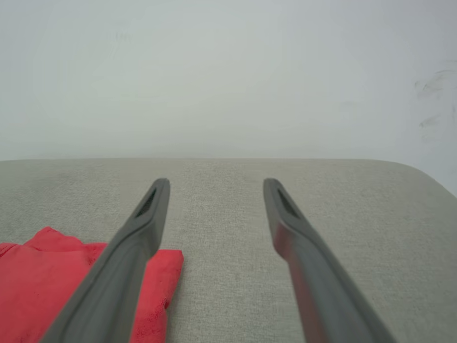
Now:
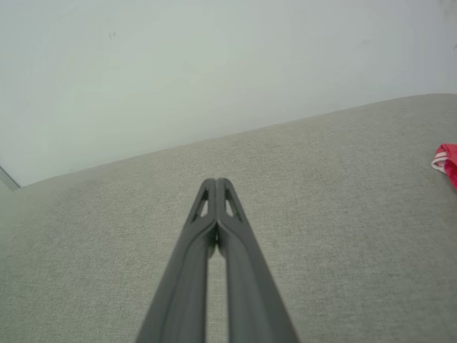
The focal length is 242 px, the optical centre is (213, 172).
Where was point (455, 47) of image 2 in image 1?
[420, 125]
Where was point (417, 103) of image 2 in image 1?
[380, 169]
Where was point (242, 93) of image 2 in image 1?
[231, 121]
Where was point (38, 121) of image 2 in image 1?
[19, 99]
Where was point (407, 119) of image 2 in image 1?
[368, 182]
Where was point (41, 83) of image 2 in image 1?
[33, 63]
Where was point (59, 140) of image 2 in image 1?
[37, 123]
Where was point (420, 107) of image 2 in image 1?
[381, 173]
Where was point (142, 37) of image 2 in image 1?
[148, 47]
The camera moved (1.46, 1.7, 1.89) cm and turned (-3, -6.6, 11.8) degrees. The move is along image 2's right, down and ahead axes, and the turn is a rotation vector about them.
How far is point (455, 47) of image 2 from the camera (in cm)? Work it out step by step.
Match in image 1: (420, 125)
Lens distortion: too large to triangulate
Estimated depth ≈ 49.1 cm
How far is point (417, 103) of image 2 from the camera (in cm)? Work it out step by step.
Match in image 1: (380, 169)
Lens distortion: too large to triangulate
Estimated depth ≈ 39.3 cm
